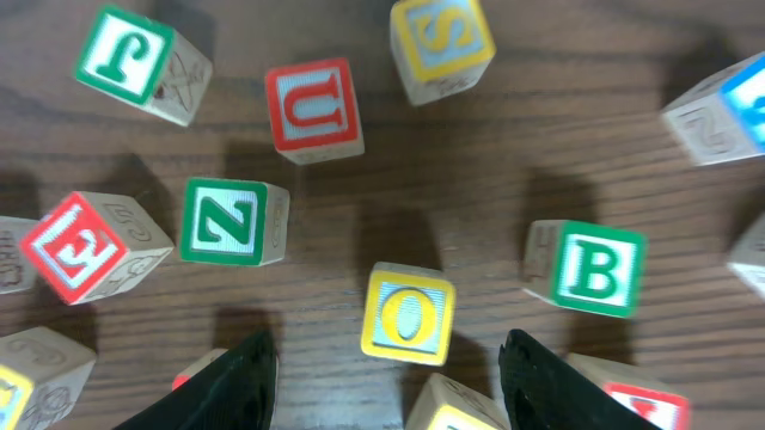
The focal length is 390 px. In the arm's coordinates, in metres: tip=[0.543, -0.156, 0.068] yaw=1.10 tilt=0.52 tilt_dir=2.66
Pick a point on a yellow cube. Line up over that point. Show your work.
Yellow cube: at (410, 294)
Where the gripper would land: (381, 320)
Offset right in the picture ≈ 0.010 m
Offset up in the picture ≈ 0.009 m
Picture right, in the arm's axes = (cos(yaw), sin(yaw)) = (cos(1.10), sin(1.10)) = (0.454, 0.891)
Picture up, in the arm's axes = (-sin(yaw), cos(yaw)) = (-0.891, 0.454)
Move = offset right × picture right + offset up × picture up = 0.010 × (0.454, 0.891) + 0.009 × (-0.891, 0.454) = (-0.003, 0.013) m
Goal = tip + move = (0.543, -0.156) + (-0.003, 0.013) = (0.540, -0.143) m
Distance to move = √((-0.003)² + 0.013²) = 0.013 m
Lined up already (within 0.02 m)? 0.013 < 0.02, so yes
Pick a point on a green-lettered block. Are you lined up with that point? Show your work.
Green-lettered block: at (234, 209)
Where the gripper would land: (381, 320)
Offset right in the picture ≈ -0.052 m
Offset up in the picture ≈ 0.038 m
Picture right, in the arm's axes = (cos(yaw), sin(yaw)) = (cos(1.10), sin(1.10)) = (0.454, 0.891)
Picture up, in the arm's axes = (-sin(yaw), cos(yaw)) = (-0.891, 0.454)
Move = offset right × picture right + offset up × picture up = -0.052 × (0.454, 0.891) + 0.038 × (-0.891, 0.454) = (-0.057, -0.029) m
Goal = tip + move = (0.543, -0.156) + (-0.057, -0.029) = (0.486, -0.185) m
Distance to move = √((-0.057)² + (-0.029)²) = 0.064 m
Lined up (within 0.02 m)? 0.064 ≥ 0.02, so no
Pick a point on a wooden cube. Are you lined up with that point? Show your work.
Wooden cube: at (97, 245)
Where the gripper would land: (381, 320)
Offset right in the picture ≈ -0.101 m
Offset up in the picture ≈ 0.025 m
Picture right, in the arm's axes = (cos(yaw), sin(yaw)) = (cos(1.10), sin(1.10)) = (0.454, 0.891)
Picture up, in the arm's axes = (-sin(yaw), cos(yaw)) = (-0.891, 0.454)
Move = offset right × picture right + offset up × picture up = -0.101 × (0.454, 0.891) + 0.025 × (-0.891, 0.454) = (-0.068, -0.079) m
Goal = tip + move = (0.543, -0.156) + (-0.068, -0.079) = (0.475, -0.235) m
Distance to move = √((-0.068)² + (-0.079)²) = 0.104 m
Lined up (within 0.02 m)? 0.104 ≥ 0.02, so no
